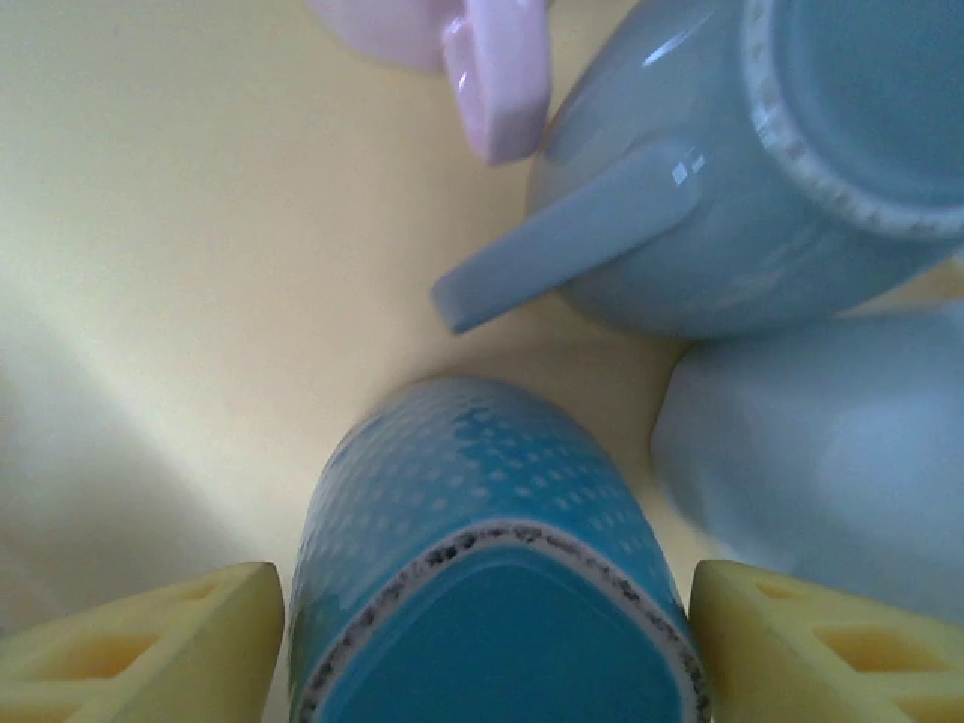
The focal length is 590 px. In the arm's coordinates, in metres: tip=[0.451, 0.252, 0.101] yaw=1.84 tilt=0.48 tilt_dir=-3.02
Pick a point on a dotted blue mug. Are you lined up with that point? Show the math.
Dotted blue mug: at (482, 573)
Where the gripper would land: (486, 591)
Gap right in the picture: about -0.002 m
Gap up in the picture: about 0.010 m
Picture right, in the arm's axes = (cos(yaw), sin(yaw)) = (cos(1.84), sin(1.84)) = (-0.266, 0.964)
Picture up, in the arm's axes = (-sin(yaw), cos(yaw)) = (-0.964, -0.266)
Move = gap right * picture right + gap up * picture up = -0.002 * (-0.266, 0.964) + 0.010 * (-0.964, -0.266) = (-0.009, -0.005) m
New position = tip + move = (0.451, 0.252) + (-0.009, -0.005) = (0.442, 0.247) m
Distance to move = sqrt((-0.009)^2 + (-0.005)^2) = 0.010 m
Lined up (within 0.02 m)? 0.010 < 0.02, so yes
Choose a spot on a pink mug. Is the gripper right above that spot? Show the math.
Pink mug: at (490, 62)
Where the gripper would land: (486, 591)
Gap right in the picture: about 0.003 m
Gap up in the picture: about 0.097 m
Picture right, in the arm's axes = (cos(yaw), sin(yaw)) = (cos(1.84), sin(1.84)) = (-0.266, 0.964)
Picture up, in the arm's axes = (-sin(yaw), cos(yaw)) = (-0.964, -0.266)
Move = gap right * picture right + gap up * picture up = 0.003 * (-0.266, 0.964) + 0.097 * (-0.964, -0.266) = (-0.094, -0.023) m
New position = tip + move = (0.451, 0.252) + (-0.094, -0.023) = (0.357, 0.229) m
Distance to move = sqrt((-0.094)^2 + (-0.023)^2) = 0.097 m
Lined up (within 0.02 m)? 0.097 >= 0.02, so no
